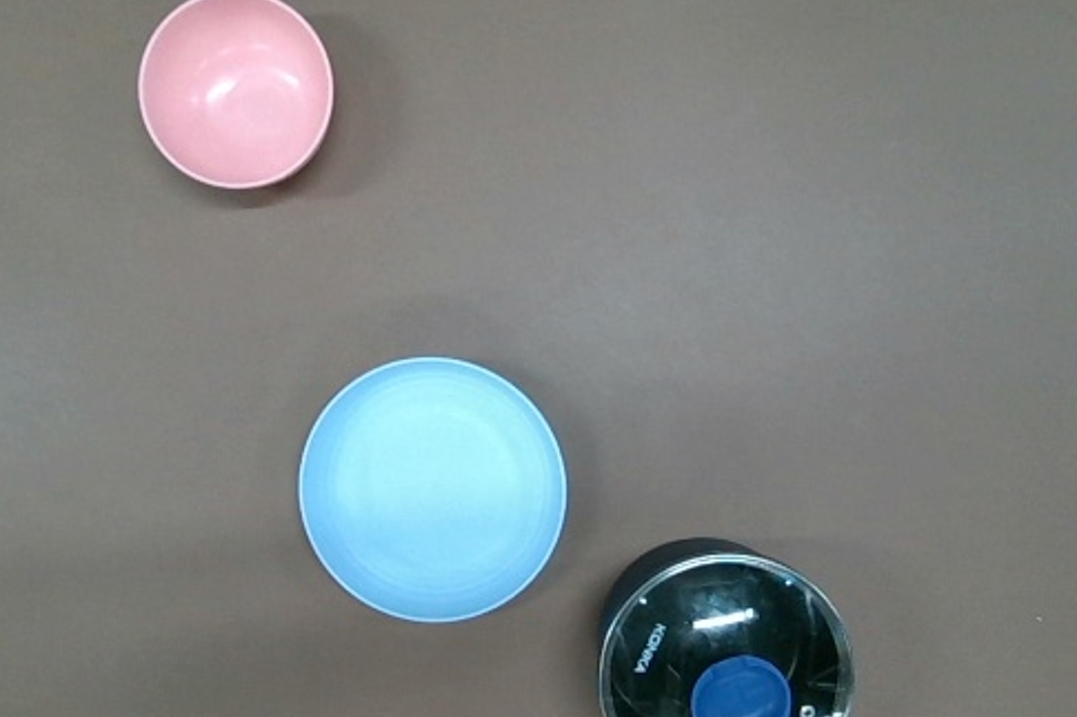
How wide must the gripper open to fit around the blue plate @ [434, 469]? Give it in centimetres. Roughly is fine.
20 cm.

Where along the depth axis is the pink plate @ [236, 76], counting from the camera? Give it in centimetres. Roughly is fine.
62 cm.

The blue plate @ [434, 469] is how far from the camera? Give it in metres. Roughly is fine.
0.65 m.

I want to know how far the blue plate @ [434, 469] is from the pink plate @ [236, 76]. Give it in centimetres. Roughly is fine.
32 cm.

